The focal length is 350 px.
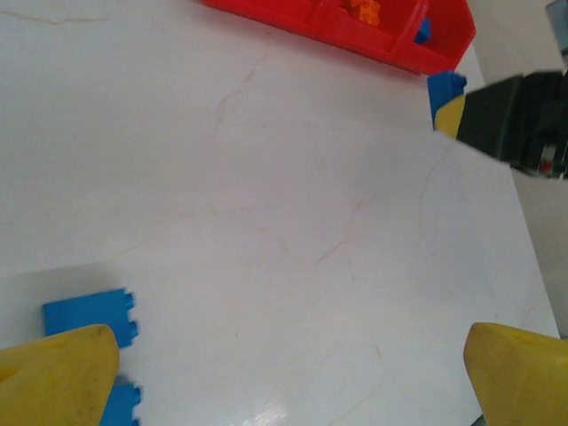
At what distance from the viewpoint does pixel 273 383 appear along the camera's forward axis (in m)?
0.264

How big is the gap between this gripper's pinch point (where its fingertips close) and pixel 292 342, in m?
0.201

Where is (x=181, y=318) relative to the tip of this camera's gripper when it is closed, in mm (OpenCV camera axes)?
(-72, 37, 143)

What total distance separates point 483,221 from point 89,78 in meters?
0.518

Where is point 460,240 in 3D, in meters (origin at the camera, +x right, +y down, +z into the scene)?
(0.234, 0.038, 0.462)

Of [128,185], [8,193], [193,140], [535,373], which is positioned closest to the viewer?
[535,373]

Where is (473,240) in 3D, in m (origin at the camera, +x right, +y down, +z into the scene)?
(0.263, 0.040, 0.482)

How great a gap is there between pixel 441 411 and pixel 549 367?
370 millimetres

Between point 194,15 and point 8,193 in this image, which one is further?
point 194,15

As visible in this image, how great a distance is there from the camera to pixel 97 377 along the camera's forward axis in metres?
0.087

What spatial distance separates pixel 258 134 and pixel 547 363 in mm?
271

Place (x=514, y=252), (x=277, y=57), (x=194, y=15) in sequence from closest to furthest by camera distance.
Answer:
(x=194, y=15) < (x=277, y=57) < (x=514, y=252)

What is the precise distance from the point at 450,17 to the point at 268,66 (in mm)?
302

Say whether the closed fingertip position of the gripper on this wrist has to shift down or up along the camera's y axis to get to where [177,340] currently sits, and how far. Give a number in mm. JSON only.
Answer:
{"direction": "down", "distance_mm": 50}

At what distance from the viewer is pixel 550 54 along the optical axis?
611mm

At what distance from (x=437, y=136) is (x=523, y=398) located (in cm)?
47.3

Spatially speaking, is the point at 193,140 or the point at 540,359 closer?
the point at 540,359

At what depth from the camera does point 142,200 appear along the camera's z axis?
0.239 m

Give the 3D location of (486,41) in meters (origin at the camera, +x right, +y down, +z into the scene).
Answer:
(0.404, -0.341, 0.688)

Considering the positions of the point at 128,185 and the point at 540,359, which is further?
the point at 128,185

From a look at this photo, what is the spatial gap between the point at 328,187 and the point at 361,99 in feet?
0.434

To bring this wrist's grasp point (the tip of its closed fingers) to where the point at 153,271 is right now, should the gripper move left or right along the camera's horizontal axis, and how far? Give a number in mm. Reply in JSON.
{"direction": "left", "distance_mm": 89}

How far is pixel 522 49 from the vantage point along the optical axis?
0.644 m

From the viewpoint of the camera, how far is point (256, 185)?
0.971 ft

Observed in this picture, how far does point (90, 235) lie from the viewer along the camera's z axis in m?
0.216

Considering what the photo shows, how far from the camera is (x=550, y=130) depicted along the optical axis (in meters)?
0.221

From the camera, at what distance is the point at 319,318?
0.992 feet
